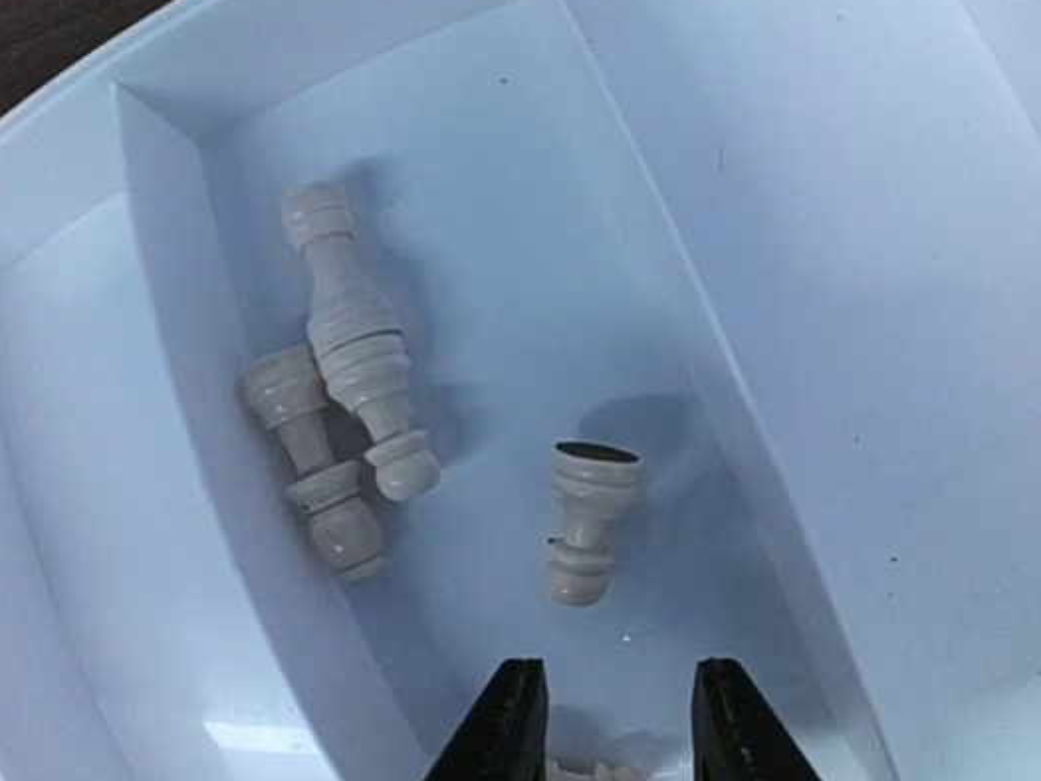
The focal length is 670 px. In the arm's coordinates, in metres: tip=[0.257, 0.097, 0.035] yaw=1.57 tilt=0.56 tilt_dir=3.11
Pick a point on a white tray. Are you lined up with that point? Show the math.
White tray: pixel (786, 181)
Going straight down, the gripper lands at: (616, 645)
Offset right in the picture ≈ 0.036 m
Offset up in the picture ≈ 0.088 m
Picture right, in the arm's axes = (cos(yaw), sin(yaw)) = (cos(1.57), sin(1.57)) = (0.001, 1.000)
Picture up, in the arm's axes = (-sin(yaw), cos(yaw)) = (-1.000, 0.001)
Move = offset right × picture right + offset up × picture up = 0.036 × (0.001, 1.000) + 0.088 × (-1.000, 0.001) = (-0.088, 0.036) m
Goal = tip + move = (0.257, 0.097) + (-0.088, 0.036) = (0.169, 0.133) m
Length of the move = √((-0.088)² + 0.036²) = 0.095 m
Lined up (within 0.02 m)? 0.095 ≥ 0.02, so no
